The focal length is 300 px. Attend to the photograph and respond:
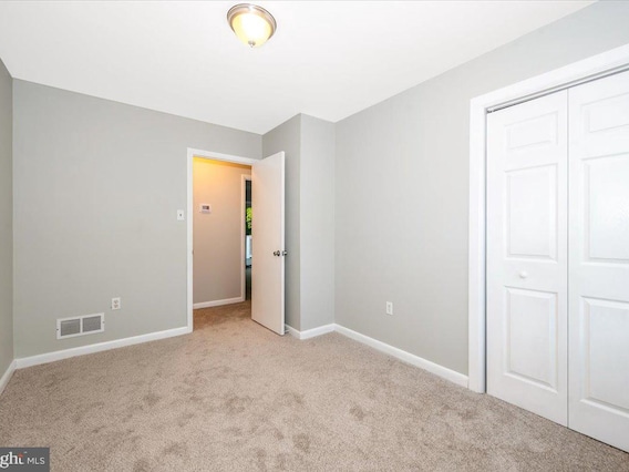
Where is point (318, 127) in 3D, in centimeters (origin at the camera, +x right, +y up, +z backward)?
(5, 124, -338)

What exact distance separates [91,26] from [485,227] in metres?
2.96

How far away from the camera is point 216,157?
369cm

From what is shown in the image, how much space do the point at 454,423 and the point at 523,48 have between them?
2438mm

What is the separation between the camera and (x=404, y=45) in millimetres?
2032

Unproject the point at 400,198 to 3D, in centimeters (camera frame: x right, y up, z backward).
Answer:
(81, 35, -272)

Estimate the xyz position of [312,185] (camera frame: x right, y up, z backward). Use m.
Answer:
(-0.01, 0.57, -3.35)

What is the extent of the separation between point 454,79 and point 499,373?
2.22m

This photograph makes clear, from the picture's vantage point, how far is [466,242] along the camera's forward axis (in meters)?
2.17

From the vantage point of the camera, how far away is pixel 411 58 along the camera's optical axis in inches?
85.4

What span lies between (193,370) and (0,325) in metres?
1.42

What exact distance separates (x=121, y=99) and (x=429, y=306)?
3535 mm

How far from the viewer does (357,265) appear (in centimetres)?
322

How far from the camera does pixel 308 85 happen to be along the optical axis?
2646 mm

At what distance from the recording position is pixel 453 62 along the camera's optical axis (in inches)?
86.4

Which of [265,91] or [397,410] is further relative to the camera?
[265,91]

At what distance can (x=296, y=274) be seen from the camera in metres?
3.35

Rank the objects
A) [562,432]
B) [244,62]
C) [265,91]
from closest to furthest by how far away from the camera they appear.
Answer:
[562,432]
[244,62]
[265,91]

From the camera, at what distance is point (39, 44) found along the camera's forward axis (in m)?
2.16

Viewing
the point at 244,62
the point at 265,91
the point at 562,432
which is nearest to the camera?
the point at 562,432

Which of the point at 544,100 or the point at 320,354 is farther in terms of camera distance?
the point at 320,354

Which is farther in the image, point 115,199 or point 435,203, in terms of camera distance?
point 115,199

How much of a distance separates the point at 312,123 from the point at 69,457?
10.6 ft
